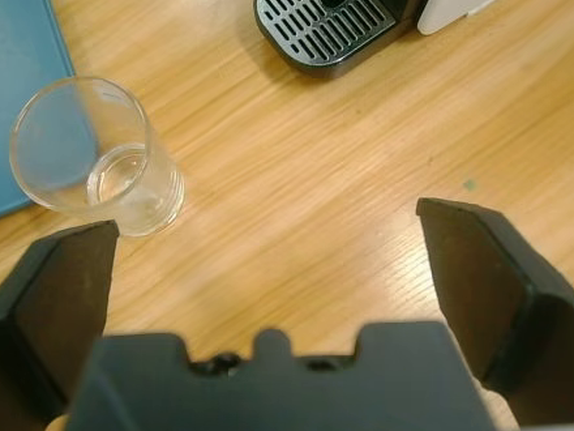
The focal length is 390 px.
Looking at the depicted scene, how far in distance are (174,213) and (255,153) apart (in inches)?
2.82

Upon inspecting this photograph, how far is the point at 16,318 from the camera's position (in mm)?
68

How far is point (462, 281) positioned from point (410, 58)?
24.7cm

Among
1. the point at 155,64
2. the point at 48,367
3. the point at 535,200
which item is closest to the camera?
the point at 48,367

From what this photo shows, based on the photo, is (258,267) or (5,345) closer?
(5,345)

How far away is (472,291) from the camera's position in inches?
3.64

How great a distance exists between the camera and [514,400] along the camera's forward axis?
0.271ft

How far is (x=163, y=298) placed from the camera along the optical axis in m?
0.256

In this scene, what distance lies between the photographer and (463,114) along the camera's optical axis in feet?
0.954

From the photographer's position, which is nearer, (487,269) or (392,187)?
(487,269)

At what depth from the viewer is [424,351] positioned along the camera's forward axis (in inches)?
2.10

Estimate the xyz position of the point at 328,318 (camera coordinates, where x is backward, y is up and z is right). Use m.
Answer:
(-0.255, -0.068, 0.028)

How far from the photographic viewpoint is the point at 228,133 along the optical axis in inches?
11.23

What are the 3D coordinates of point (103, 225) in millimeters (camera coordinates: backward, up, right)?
(-108, -3, -52)

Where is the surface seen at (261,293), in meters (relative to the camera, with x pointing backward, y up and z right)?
(-0.258, -0.053, -0.017)

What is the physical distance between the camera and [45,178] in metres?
0.220

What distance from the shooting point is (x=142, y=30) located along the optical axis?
0.995 feet

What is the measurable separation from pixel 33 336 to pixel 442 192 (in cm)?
26.2

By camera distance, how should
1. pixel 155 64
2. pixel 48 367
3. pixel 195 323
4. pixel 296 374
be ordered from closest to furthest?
pixel 296 374, pixel 48 367, pixel 195 323, pixel 155 64

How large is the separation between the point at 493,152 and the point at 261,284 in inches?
7.38

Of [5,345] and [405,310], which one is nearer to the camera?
[5,345]

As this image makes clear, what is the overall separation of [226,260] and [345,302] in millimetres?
85
